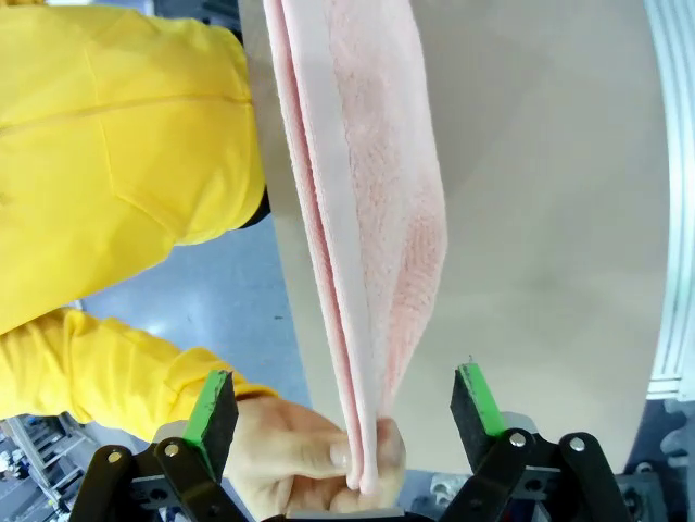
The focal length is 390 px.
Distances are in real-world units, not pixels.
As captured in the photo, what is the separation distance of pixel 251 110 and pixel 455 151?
0.323 meters

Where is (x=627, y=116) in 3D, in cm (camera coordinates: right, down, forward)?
(35.5, -19.0, 38.3)

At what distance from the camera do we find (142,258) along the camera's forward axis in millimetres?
473

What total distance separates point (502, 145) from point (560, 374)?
13.67 inches

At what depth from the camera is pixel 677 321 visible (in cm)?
53.9

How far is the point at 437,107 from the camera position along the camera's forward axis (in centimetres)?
47.9

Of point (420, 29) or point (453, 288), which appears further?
point (453, 288)

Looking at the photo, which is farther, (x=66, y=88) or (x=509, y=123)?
(x=509, y=123)

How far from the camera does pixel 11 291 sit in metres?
0.311

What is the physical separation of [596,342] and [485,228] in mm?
239

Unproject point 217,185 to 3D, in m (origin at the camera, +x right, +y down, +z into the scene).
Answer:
(-0.186, -0.118, 0.542)

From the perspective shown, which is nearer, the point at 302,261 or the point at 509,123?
the point at 509,123

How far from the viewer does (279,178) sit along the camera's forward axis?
0.601m

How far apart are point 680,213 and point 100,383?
2.838ft

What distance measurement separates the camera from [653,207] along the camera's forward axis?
0.401 m

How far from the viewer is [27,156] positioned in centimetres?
29.6

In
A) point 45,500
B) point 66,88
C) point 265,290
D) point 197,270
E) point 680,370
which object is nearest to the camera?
point 66,88

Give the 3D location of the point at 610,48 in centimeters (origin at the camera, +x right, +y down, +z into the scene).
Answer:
(33.4, -27.6, 36.1)

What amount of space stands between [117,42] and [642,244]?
2.346ft

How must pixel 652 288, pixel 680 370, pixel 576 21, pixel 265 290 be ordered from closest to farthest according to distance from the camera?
pixel 576 21
pixel 652 288
pixel 680 370
pixel 265 290

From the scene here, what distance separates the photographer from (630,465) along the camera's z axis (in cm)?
135.1

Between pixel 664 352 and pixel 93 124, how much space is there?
38.02 inches

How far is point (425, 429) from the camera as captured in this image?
643 millimetres
